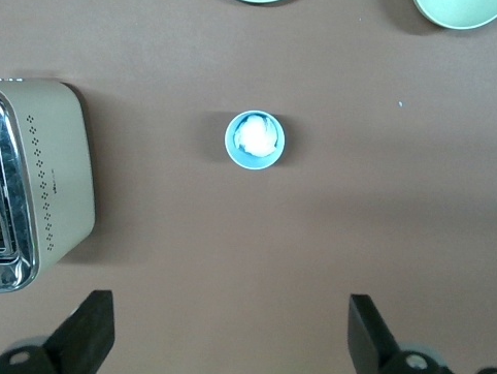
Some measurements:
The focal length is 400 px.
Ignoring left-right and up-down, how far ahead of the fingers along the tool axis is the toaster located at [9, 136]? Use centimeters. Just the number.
27.5

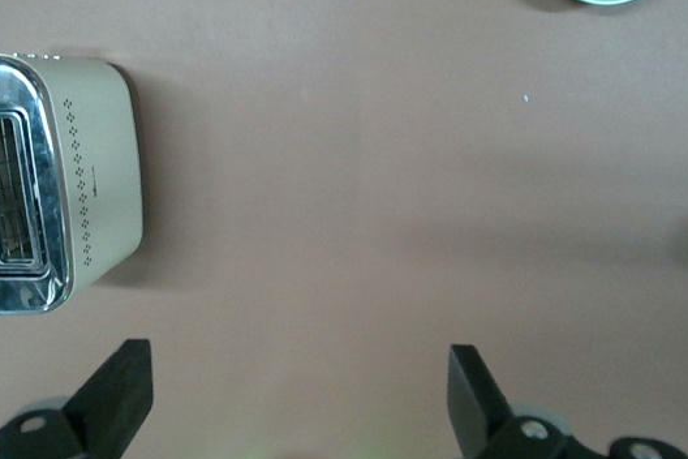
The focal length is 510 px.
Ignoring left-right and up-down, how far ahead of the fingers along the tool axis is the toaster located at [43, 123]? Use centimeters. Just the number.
29.5

